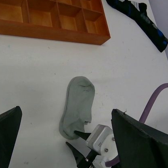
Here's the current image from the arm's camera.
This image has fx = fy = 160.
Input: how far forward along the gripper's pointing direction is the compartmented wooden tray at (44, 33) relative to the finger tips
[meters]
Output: 0.294 m
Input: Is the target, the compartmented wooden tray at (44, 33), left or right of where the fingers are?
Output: left
